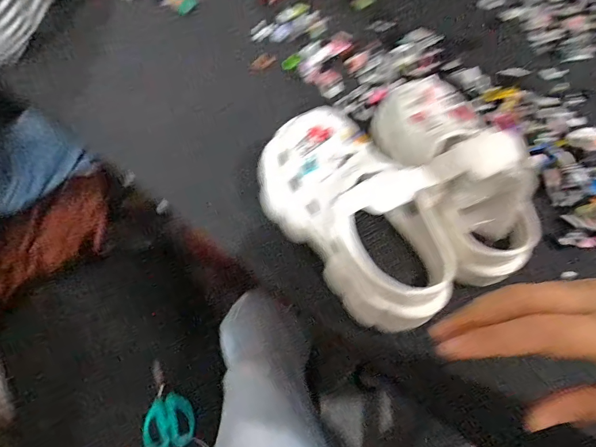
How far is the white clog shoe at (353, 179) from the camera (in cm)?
37.8
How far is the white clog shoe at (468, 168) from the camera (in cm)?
40.3
